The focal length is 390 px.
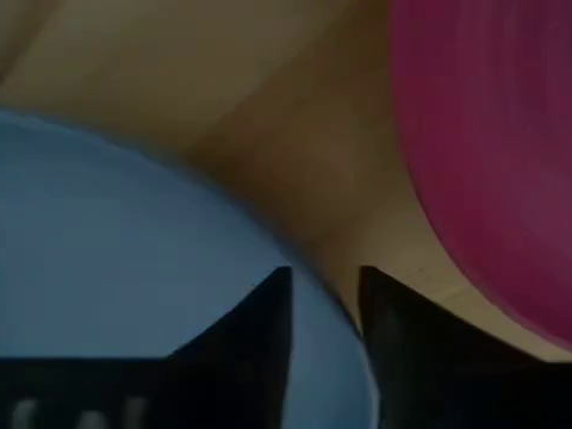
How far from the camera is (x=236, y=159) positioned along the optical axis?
0.391ft

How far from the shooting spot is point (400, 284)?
90 mm

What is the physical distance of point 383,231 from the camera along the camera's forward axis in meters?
0.13

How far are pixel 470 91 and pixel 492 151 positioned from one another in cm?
2.2

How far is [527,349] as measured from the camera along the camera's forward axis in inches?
6.24

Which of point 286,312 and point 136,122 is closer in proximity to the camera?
point 286,312

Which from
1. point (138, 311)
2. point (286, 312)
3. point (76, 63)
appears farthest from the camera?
point (138, 311)

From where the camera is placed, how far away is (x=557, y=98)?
0.340ft

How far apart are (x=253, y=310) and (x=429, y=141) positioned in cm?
6.5

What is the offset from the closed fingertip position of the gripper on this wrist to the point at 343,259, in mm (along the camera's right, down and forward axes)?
(8, -4, 29)

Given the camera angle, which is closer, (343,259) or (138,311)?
(343,259)

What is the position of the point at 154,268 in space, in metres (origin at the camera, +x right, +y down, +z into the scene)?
(-0.049, 0.020, 0.146)

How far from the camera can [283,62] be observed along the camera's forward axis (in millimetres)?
103

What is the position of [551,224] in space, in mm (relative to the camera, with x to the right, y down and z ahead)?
(86, 3, 122)

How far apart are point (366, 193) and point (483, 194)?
0.04 m

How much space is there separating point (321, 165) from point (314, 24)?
0.129 ft

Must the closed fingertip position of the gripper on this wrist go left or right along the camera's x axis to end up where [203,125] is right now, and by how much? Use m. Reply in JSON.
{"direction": "left", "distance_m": 0.037}

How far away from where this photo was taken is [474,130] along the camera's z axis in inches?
4.21

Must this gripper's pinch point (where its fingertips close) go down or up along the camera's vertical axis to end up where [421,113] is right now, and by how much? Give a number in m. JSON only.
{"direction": "up", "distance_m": 0.046}

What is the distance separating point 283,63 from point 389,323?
2.78 inches

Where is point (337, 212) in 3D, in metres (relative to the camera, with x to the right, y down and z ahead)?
(0.017, -0.001, 0.127)

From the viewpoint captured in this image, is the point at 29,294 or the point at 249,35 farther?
the point at 29,294

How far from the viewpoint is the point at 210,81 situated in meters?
0.11

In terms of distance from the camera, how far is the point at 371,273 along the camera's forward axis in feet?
0.32

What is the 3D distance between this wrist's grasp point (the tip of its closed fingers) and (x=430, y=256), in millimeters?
47

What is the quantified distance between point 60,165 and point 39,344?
9.5 cm

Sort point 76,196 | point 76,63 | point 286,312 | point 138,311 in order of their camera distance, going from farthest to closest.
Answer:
point 138,311 → point 76,196 → point 76,63 → point 286,312
